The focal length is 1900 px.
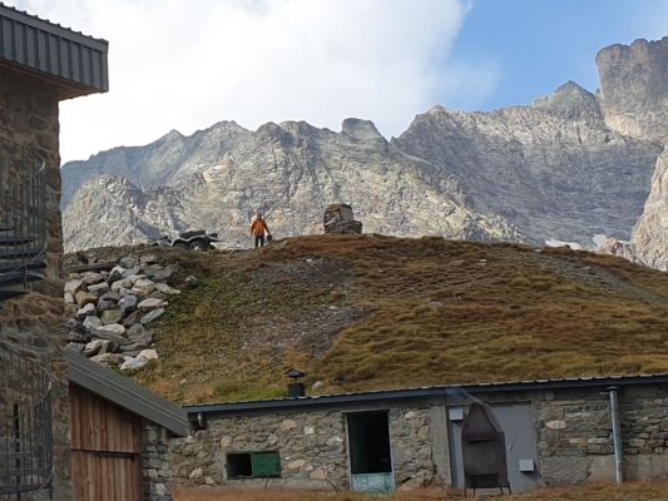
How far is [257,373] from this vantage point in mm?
56304

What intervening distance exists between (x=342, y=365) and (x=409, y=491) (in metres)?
14.5

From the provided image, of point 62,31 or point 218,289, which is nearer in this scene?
point 62,31

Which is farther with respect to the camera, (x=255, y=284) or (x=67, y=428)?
(x=255, y=284)

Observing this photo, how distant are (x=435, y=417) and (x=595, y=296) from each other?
2498 cm

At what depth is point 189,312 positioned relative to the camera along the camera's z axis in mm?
64129

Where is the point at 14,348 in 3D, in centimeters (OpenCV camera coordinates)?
(-398, 124, 2365)

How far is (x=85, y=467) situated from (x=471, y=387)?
15.7 m

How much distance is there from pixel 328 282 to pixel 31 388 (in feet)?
140

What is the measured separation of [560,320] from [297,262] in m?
13.4

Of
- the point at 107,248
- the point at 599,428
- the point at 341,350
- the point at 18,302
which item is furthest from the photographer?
the point at 107,248

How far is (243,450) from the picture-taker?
1671 inches

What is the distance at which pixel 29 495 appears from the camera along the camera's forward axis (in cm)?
2342

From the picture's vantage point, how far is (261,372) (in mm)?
56419

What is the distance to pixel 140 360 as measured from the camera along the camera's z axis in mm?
59659

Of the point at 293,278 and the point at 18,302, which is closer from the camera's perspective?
the point at 18,302

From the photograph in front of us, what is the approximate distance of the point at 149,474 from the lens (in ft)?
91.7

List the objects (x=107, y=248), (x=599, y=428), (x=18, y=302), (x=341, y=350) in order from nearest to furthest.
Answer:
(x=18, y=302)
(x=599, y=428)
(x=341, y=350)
(x=107, y=248)

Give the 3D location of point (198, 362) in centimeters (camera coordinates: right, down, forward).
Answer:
(-415, 347, 5898)

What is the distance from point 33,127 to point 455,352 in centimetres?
3084

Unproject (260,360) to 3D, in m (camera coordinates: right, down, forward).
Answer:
(-2.23, 3.33, 58.15)

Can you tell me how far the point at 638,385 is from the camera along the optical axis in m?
40.0

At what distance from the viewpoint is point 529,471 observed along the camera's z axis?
40.2m
